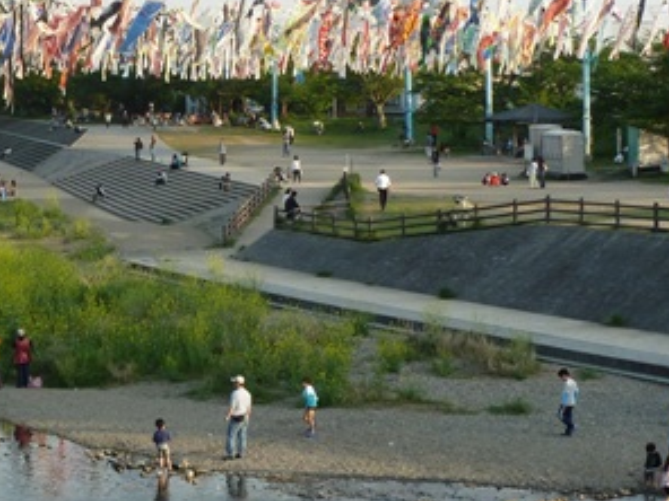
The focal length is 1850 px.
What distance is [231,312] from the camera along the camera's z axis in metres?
38.4

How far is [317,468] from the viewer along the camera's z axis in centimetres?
2805

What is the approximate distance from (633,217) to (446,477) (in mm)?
18847

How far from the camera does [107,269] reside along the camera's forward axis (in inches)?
1920

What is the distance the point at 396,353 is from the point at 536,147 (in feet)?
102

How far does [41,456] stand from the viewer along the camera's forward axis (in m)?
29.8

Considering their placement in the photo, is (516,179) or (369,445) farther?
(516,179)

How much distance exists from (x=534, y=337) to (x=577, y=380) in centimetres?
422

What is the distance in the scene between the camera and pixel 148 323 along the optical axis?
3828cm

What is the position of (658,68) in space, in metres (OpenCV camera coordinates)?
(11.35, -6.39, 67.46)

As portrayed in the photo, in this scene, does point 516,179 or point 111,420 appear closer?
point 111,420

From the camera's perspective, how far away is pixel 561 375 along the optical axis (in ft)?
97.1

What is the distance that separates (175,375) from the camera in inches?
1413

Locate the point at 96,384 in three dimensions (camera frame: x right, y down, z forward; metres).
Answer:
(-4.64, 2.62, 35.85)

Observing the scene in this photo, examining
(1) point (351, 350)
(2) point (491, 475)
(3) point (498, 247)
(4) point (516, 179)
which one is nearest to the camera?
(2) point (491, 475)

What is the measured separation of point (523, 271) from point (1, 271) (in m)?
12.3

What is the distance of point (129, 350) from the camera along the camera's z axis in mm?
36884

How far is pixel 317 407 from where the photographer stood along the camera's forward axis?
1283 inches

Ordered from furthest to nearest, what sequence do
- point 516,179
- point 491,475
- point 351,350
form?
point 516,179, point 351,350, point 491,475

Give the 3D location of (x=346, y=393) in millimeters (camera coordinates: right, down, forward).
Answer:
(219, 2567, 33280)

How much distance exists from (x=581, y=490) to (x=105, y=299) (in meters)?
18.0

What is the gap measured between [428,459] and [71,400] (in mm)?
8380

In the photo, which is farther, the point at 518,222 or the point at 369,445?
the point at 518,222
